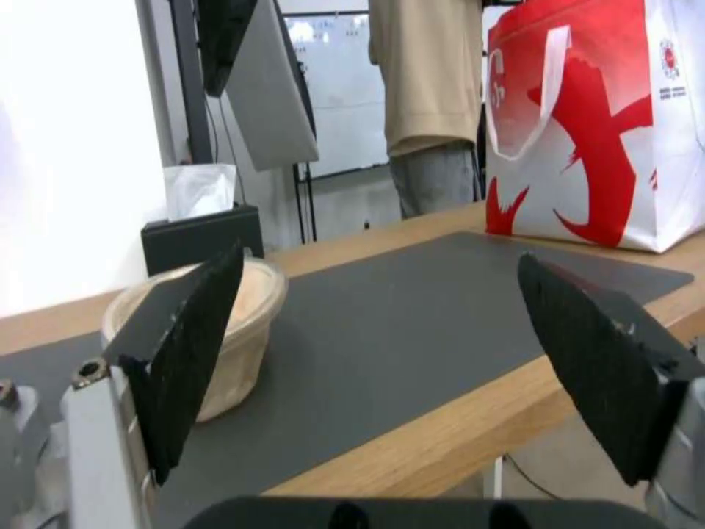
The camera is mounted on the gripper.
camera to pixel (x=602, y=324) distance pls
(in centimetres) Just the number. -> 8.7
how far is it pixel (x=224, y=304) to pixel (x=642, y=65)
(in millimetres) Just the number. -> 574
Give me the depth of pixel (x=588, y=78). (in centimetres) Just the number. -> 47.8
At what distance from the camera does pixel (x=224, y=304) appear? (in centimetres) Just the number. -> 11.4
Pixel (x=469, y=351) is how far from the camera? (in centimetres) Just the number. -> 34.4
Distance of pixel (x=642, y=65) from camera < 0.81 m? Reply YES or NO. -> YES
